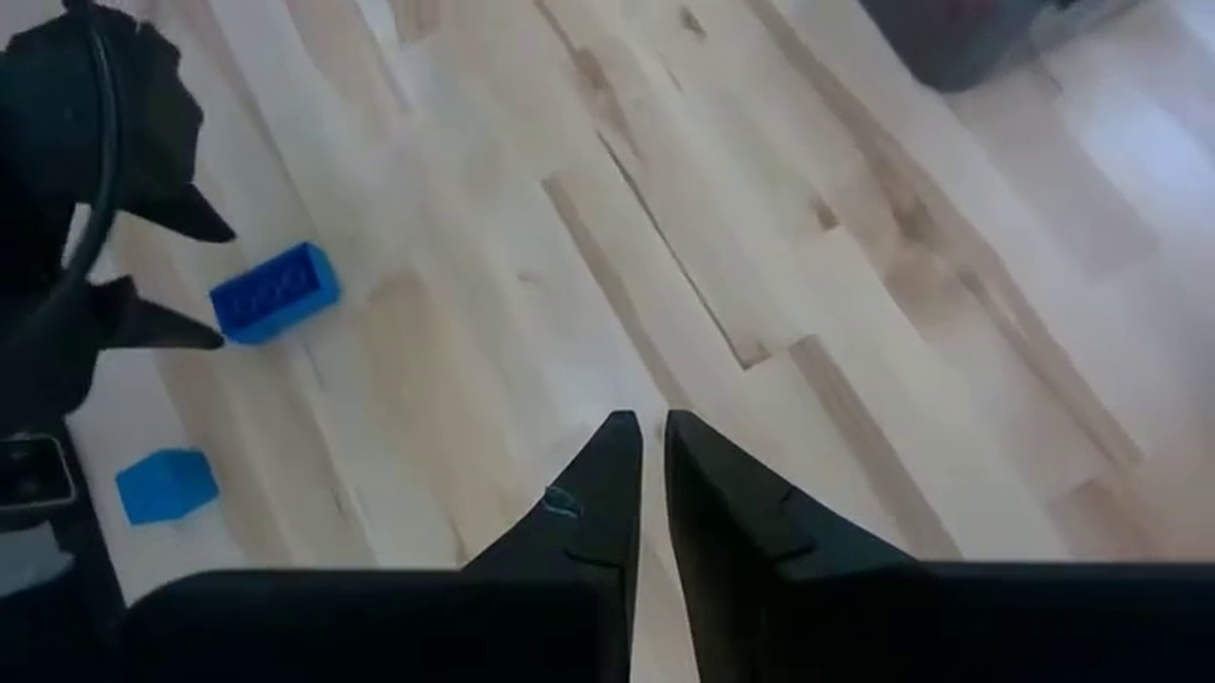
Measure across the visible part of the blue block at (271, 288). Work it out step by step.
Actual size ~ 3.8 cm
Edges: (260, 266), (290, 325)
Apparent size = sqrt((290 - 260)**2 + (325 - 266)**2) = 66 px
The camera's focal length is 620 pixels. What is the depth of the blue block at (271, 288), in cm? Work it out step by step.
Distance = focal length * actual size / apparent size = 620 * 3.8 / 66 = 35.7 cm
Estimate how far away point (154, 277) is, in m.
0.379
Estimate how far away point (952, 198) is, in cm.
33.3
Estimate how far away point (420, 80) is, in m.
0.384
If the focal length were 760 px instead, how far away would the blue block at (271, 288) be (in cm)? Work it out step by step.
Distance = focal length * actual size / apparent size = 760 * 3.8 / 66 = 43.8 cm
